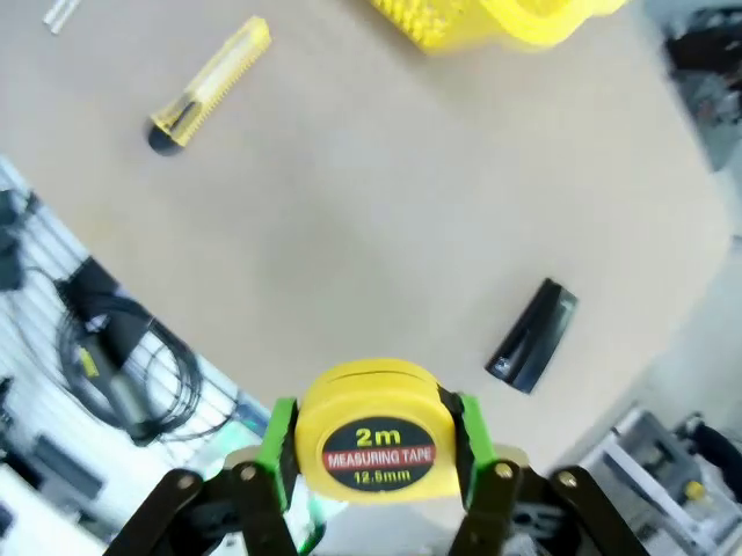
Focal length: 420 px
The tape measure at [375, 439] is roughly 5.0 centimetres across.
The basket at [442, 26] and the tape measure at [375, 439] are 27.7 centimetres apart.
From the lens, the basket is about 26.0 centimetres away.
